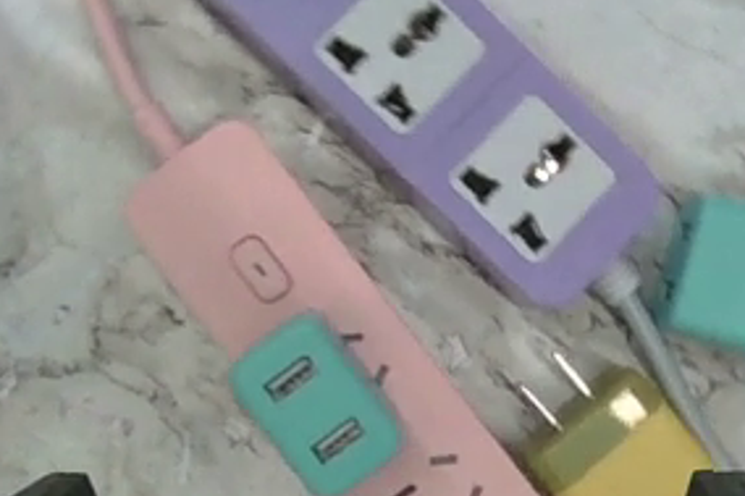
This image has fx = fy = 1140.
Operator: From the camera's view, to reach the small teal square plug at column 313, row 405, which way must the small yellow plastic plug at column 617, row 460 travel horizontally?
Robot: left
Operator: Estimate the width of the small teal square plug at column 313, row 405: is it below 1.5 cm? (yes/no)
Robot: no
